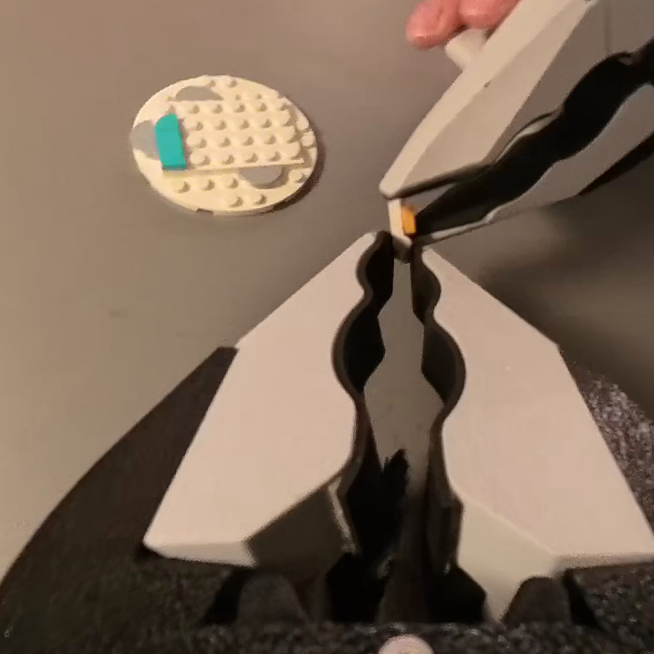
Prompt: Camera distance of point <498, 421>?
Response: 7.9 centimetres

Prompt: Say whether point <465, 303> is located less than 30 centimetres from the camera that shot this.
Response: yes

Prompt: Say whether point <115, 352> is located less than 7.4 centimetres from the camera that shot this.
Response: no

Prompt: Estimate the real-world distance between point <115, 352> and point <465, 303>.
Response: 10.6 centimetres

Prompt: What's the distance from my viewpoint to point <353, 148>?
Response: 20.9 centimetres

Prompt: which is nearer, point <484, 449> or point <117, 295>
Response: point <484, 449>

